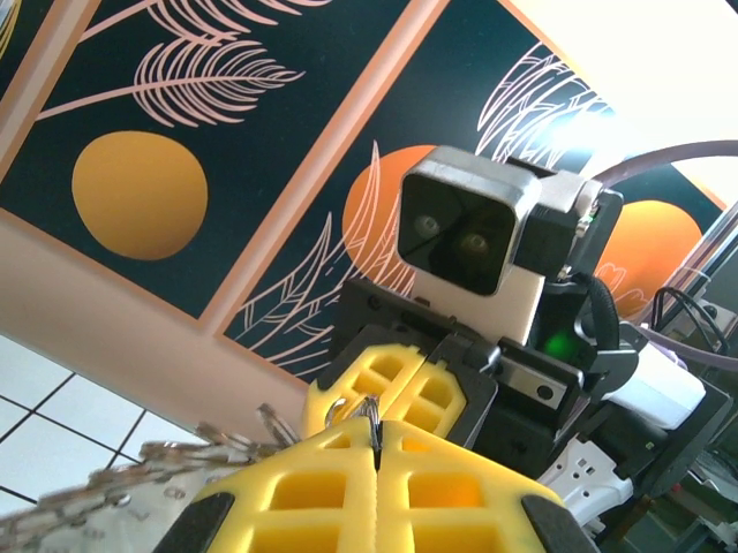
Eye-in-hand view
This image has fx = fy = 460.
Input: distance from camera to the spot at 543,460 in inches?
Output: 6.8
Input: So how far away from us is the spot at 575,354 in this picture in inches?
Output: 10.4
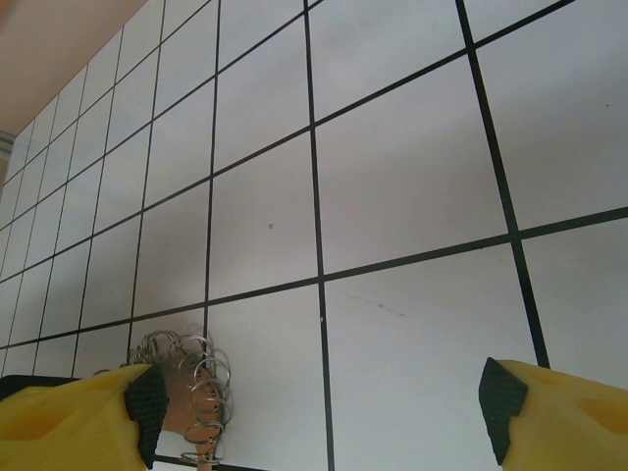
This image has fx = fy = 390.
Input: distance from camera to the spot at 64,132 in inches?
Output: 22.1
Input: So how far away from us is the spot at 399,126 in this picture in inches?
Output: 8.2
